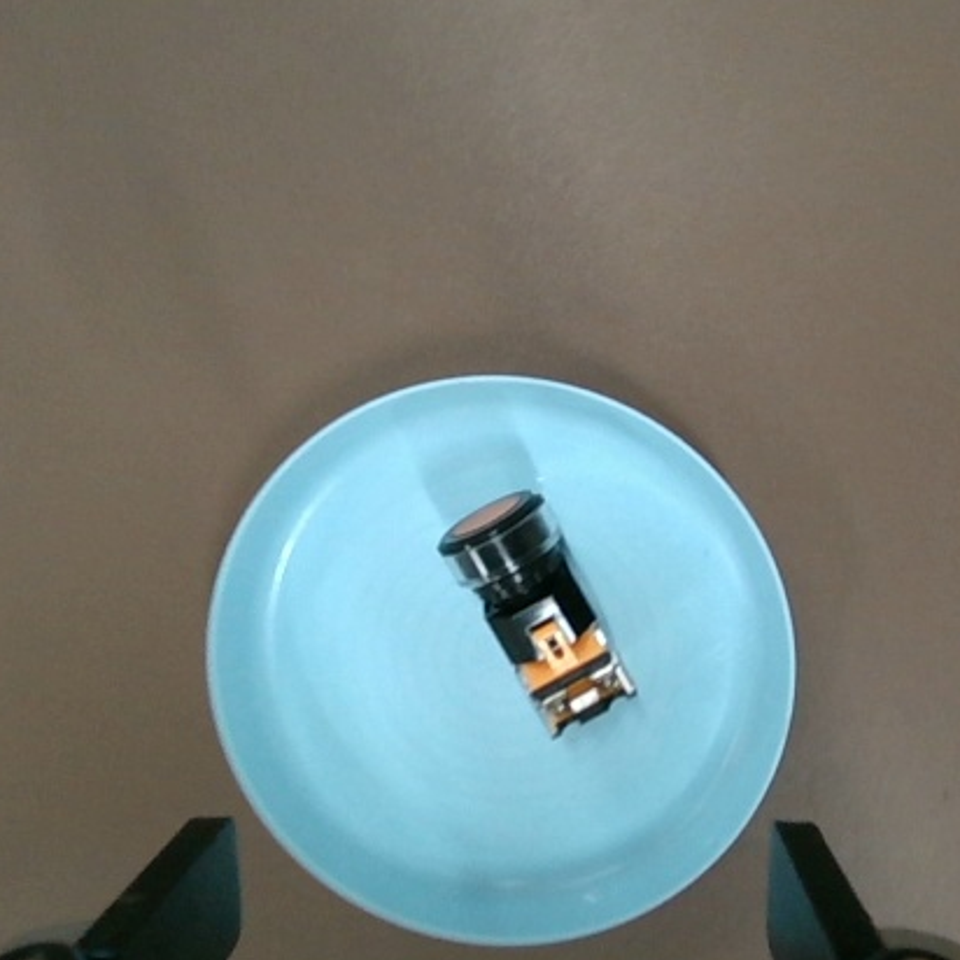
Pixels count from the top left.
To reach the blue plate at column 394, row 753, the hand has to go left.
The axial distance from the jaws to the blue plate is 141 mm.
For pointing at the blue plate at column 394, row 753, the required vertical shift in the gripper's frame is down.
